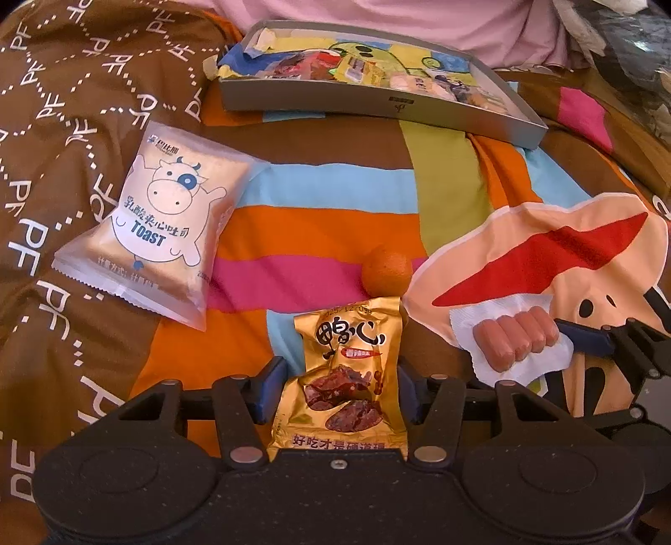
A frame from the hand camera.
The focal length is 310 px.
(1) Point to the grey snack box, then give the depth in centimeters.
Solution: 377,105, 25.4 cm
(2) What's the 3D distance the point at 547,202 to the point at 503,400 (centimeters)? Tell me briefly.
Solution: Straight line: 27.0 cm.
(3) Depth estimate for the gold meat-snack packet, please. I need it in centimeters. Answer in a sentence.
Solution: It's roughly 14.1 cm from the lens.
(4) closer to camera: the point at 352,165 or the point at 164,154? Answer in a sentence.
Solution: It's the point at 164,154.
